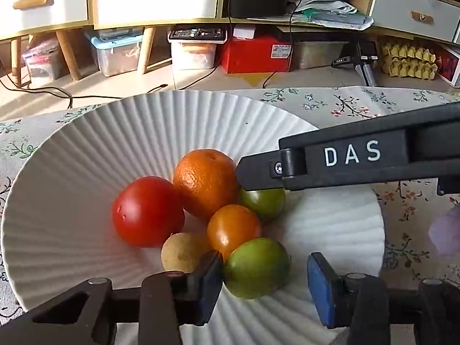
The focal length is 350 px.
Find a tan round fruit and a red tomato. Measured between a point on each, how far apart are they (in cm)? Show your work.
Tan round fruit: pixel (183, 253), depth ≈ 16.2 cm
Red tomato: pixel (148, 211), depth ≈ 16.8 cm
Difference in the image plane ≈ 2.7 cm
Depth difference = 16.8 − 16.2 = 0.6 cm
Distance = √(difference in the image plane² + depth difference²) = √(2.7² + 0.6²) = 2.8 cm
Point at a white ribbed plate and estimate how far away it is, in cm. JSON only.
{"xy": [98, 160], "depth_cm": 20.2}
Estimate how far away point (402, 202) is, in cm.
24.9
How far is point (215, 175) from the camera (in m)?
0.190
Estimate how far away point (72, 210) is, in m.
0.173
